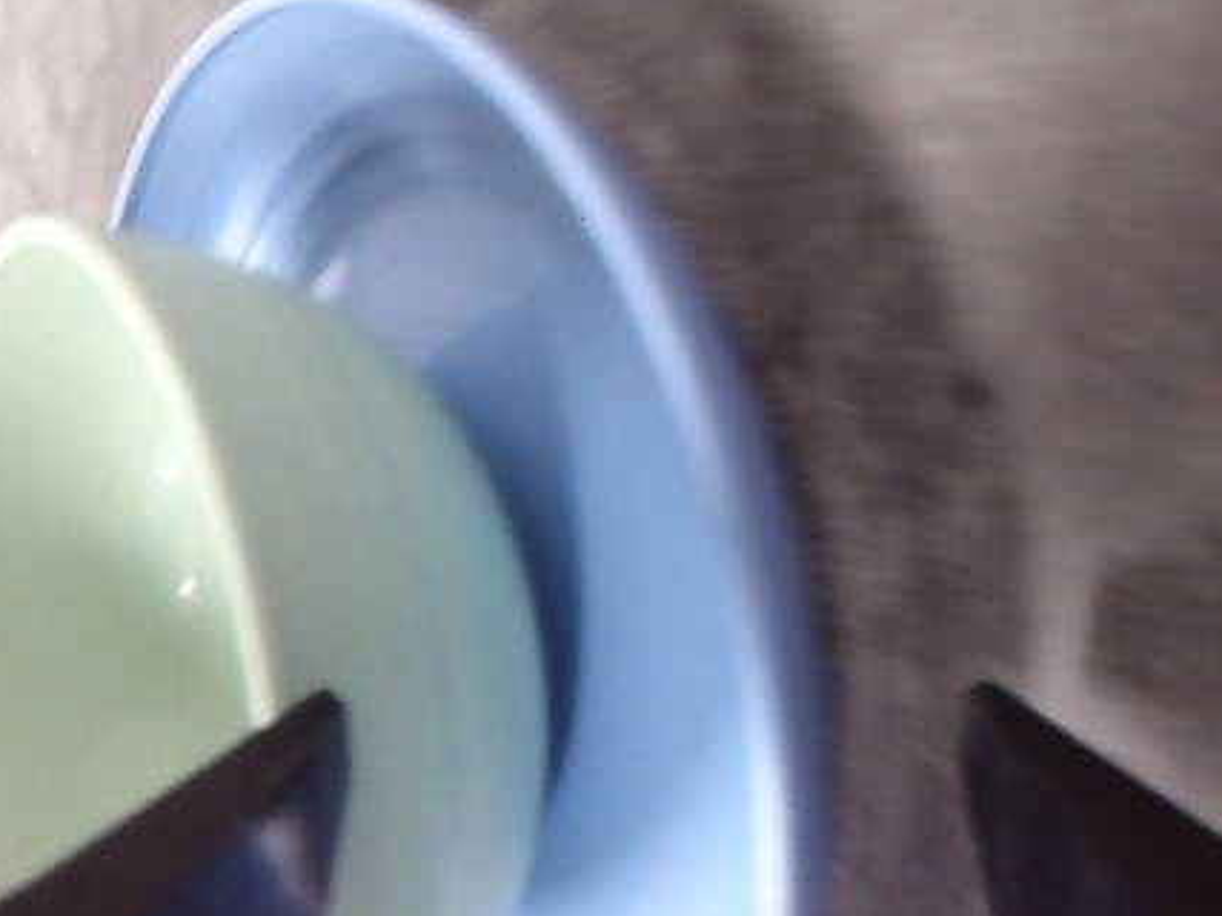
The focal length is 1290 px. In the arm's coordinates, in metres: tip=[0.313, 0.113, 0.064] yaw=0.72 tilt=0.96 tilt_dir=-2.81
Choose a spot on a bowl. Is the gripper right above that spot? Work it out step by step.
Bowl: pixel (201, 596)
Where the gripper would land: (921, 673)
Gap right in the image: about -0.145 m
Gap up in the image: about -0.012 m (as if seen from straight overhead; perspective puts the point's pixel above the landing spot)
Image right, in the arm's axes = (cos(yaw), sin(yaw)) = (cos(0.72), sin(0.72)) = (0.752, 0.659)
Image up, in the arm's axes = (-sin(yaw), cos(yaw)) = (-0.659, 0.752)
Move = gap right * image right + gap up * image up = -0.145 * (0.752, 0.659) + (-0.012) * (-0.659, 0.752) = (-0.101, -0.105) m
New position = tip + move = (0.313, 0.113) + (-0.101, -0.105) = (0.212, 0.008) m
Length of the move = sqrt((-0.101)^2 + (-0.105)^2) = 0.146 m
Lined up (within 0.02 m)? 0.146 >= 0.02, so no
